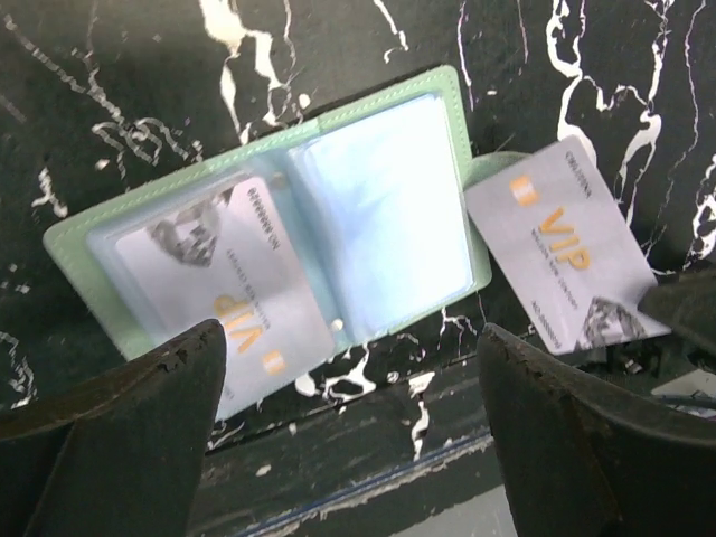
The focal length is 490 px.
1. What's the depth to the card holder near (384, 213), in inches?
Approx. 7.6 inches
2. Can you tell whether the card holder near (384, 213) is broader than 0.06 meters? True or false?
True
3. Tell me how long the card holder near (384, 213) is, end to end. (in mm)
Approx. 154 millimeters
